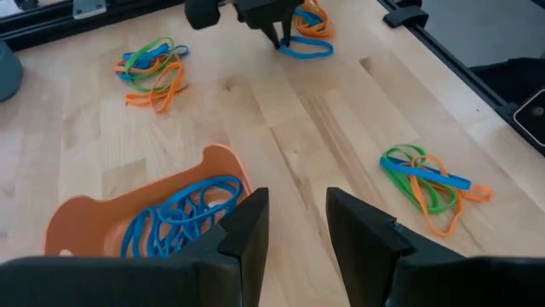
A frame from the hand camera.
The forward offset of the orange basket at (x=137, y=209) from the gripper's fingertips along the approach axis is 12.4 cm.
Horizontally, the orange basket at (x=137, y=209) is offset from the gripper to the left.
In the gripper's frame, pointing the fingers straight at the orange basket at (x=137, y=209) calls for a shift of 13.7 cm to the left and 7.7 cm down.
